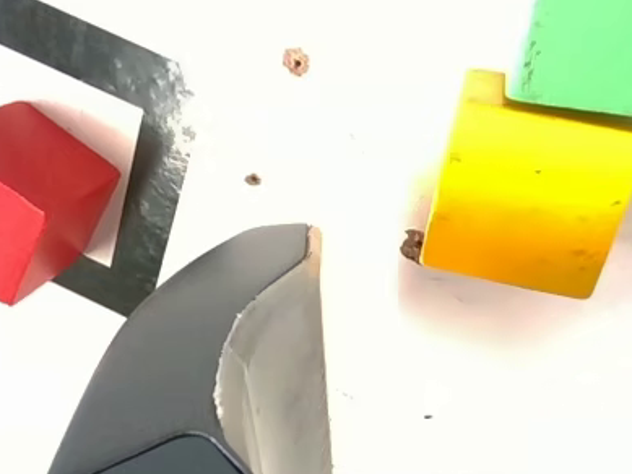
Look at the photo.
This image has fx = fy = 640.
> Test: the yellow cube at (530, 192) width greater than 8.6 centimetres? (Y/N)
N.
